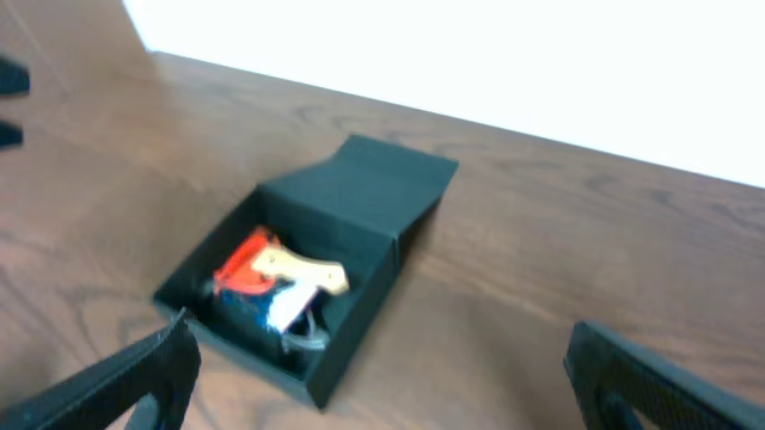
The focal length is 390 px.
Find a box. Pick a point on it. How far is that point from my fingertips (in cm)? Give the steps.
Where the fingertips would meet: at (378, 355), depth ~ 9.5 cm
Box: at (343, 208), depth ~ 47.4 cm
Forward = object depth - fingertip depth = 47.4 - 9.5 = 37.9 cm
Right of the fingertips ~ -4.3 cm
Down from the fingertips ~ -4.1 cm
Total distance = sqrt(forward**2 + right**2 + down**2) = sqrt(37.9**2 + (-4.3)**2 + (-4.1)**2) = 38.4 cm
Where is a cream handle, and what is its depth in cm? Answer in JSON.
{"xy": [277, 262], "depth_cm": 44.3}
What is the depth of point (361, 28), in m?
0.692
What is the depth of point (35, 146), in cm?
71.7
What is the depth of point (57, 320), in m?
0.468
